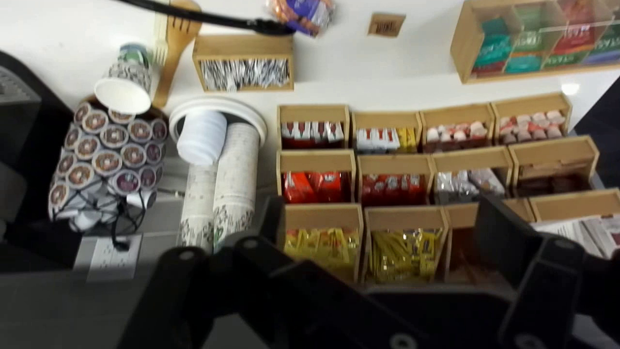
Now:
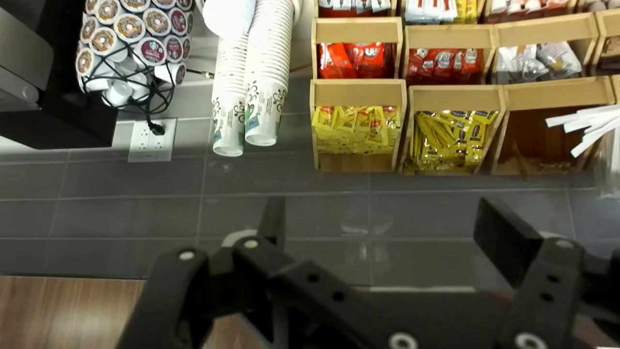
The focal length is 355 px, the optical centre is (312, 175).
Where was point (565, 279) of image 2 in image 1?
on the gripper
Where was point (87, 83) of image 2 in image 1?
[57, 214]
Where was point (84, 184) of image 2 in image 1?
[33, 309]
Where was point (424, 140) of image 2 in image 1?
[382, 254]
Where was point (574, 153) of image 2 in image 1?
hidden
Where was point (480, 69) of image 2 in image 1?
[424, 189]
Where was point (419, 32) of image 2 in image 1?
[369, 161]
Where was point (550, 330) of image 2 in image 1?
on the gripper
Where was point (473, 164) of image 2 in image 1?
[428, 273]
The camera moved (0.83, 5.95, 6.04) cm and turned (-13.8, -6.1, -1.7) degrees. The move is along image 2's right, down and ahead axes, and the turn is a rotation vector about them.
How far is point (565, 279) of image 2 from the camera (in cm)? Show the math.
Same point in image 1: it moves with the camera, so can't triangulate
Depth by eye ≈ 9.2 cm
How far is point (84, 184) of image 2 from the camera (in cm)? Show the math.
Same point in image 1: (33, 309)
Lens distortion: small
Without the rotation = (33, 309) rotated by (13.8, 6.1, 1.7) degrees = (100, 205)
Parallax in y = 205 − 184 = 21 px
Pixels from centre = 205 − 175 = 30 px
Depth = (focal length × move down − pixels from centre × move ahead) / parallax = (355 × 5.95 − 30 × 6.04) / 21 = (2112.25 − 181.2) / 21 = 1931.05 / 21 = 92.0 cm
